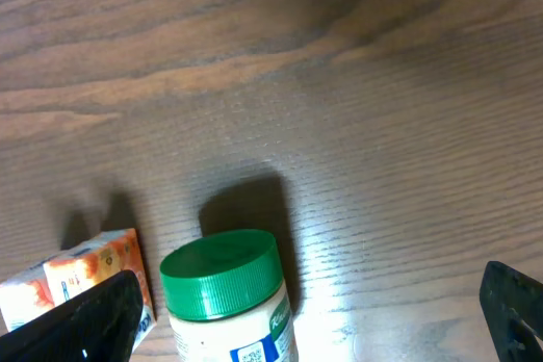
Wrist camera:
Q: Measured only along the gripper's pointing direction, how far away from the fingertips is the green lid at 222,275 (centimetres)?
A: 5.5 centimetres
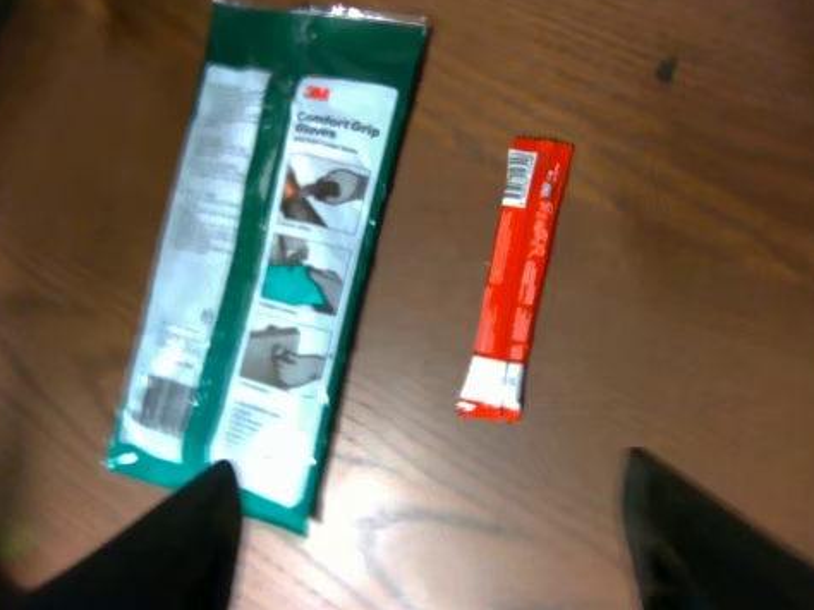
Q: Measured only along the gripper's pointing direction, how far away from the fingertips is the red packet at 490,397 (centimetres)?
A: 18.6 centimetres
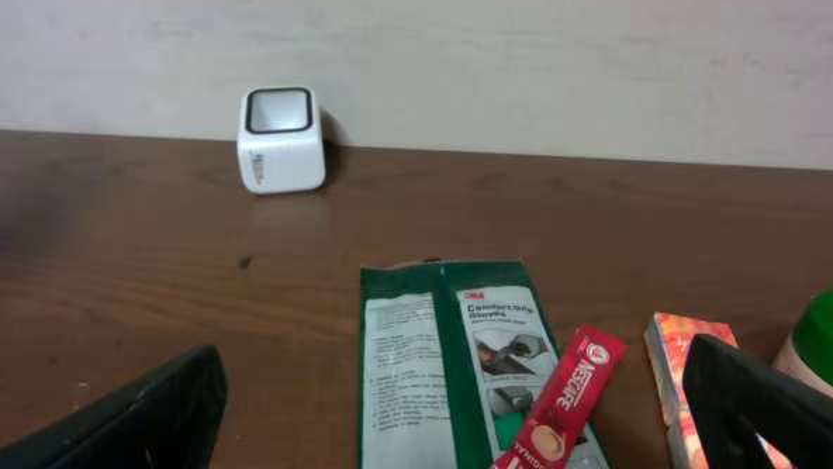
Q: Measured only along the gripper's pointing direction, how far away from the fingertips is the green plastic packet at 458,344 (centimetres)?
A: 16.9 centimetres
